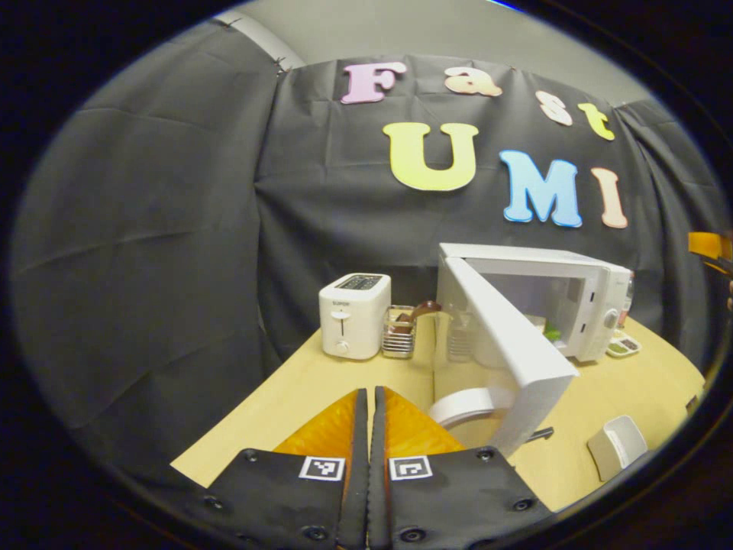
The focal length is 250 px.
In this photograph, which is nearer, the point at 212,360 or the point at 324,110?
the point at 212,360

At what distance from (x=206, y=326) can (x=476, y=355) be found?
731mm

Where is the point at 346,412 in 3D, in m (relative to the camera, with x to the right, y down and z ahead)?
(-0.011, 0.081, 0.108)

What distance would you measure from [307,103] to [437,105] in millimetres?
544

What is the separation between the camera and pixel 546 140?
650mm

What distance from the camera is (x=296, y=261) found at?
86.9 cm

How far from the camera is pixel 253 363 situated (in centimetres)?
77.5

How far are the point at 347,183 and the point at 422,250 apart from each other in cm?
37.0

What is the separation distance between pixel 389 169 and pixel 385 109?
33.2 cm

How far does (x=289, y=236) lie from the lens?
0.846m

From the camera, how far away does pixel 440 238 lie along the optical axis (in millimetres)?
794

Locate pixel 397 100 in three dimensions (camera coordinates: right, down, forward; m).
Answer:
(0.122, -0.812, 0.750)

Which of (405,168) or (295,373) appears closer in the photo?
(295,373)

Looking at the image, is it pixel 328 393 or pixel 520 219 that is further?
pixel 520 219

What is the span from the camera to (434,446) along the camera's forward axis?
0.243 feet

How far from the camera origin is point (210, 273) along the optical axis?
636 mm

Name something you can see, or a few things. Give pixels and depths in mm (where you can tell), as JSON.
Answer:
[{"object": "white toaster", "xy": [353, 314], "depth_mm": 497}, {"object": "small white dish", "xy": [615, 443]}, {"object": "food", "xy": [551, 331], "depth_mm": 443}, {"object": "wire rack", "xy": [399, 333]}, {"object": "white microwave", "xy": [595, 293]}]

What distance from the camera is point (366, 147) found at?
0.778 m
